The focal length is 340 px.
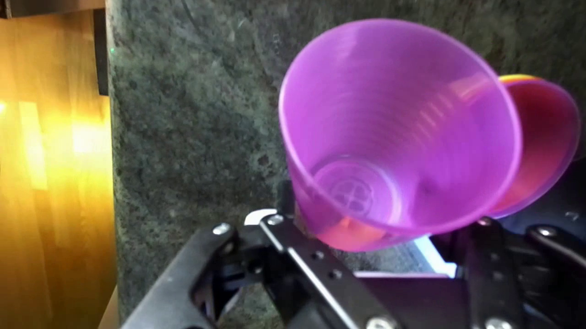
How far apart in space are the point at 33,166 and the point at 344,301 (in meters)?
1.41

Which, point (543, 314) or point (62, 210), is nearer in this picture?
point (543, 314)

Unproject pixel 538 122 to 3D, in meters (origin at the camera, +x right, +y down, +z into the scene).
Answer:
(0.197, -0.036, 0.273)

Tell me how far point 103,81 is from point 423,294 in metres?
1.19

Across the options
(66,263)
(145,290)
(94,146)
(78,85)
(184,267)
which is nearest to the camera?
(184,267)

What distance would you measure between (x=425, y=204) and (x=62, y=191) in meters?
1.40

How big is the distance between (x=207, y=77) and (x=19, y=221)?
1.40 m

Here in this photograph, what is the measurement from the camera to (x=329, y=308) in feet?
0.25

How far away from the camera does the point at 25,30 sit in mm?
964

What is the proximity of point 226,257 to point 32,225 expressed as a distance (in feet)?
4.96

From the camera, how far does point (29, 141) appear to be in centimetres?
111.0

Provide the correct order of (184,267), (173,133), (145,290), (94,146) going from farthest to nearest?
(94,146)
(145,290)
(173,133)
(184,267)

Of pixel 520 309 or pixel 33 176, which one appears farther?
pixel 33 176

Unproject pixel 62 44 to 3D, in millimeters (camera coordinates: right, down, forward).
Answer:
(-692, -363, 996)

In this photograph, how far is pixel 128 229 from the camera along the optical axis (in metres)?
0.31

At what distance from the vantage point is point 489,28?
273 millimetres

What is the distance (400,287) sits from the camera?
9.3cm

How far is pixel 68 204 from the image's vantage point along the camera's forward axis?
1.25 m

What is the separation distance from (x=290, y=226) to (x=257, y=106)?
6.80 inches

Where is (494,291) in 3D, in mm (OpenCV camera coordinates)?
(48, 30, 81)

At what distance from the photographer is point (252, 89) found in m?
0.27

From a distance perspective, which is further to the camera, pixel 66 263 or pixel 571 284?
pixel 66 263

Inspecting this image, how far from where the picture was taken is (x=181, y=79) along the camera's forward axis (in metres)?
0.26
